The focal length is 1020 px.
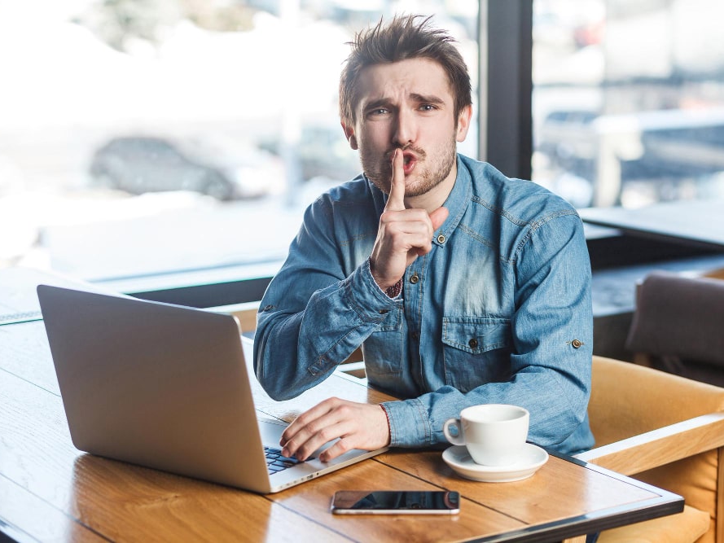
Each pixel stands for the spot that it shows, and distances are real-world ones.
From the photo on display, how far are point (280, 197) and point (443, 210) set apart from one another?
58.8 inches

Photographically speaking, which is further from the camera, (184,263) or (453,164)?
(184,263)

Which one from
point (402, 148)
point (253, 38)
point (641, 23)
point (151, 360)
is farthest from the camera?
point (641, 23)

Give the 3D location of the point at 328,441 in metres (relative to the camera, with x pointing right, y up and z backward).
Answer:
(-0.05, -0.23, -1.40)

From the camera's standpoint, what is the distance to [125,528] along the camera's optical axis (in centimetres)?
120

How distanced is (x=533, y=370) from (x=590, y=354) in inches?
4.7

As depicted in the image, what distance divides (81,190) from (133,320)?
5.30 feet

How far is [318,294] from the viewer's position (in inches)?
64.3

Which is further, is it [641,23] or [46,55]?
[641,23]

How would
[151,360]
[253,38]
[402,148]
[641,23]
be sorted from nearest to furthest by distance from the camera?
1. [151,360]
2. [402,148]
3. [253,38]
4. [641,23]

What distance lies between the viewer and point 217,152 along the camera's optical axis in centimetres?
294

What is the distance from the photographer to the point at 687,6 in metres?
3.60

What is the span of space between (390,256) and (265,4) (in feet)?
5.44

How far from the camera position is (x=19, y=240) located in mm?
2824

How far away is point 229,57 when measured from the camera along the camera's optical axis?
293 cm

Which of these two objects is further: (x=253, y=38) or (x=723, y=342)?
(x=253, y=38)

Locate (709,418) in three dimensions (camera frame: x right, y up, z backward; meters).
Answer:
(0.61, -0.26, -1.80)

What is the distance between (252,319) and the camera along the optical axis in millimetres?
2528

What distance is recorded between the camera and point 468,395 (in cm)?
153

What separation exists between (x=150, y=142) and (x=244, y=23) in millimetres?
437

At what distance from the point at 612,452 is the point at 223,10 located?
1.80m

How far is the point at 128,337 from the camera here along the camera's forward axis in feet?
4.28

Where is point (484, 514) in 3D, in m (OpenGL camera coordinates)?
(0.14, -0.29, -1.20)
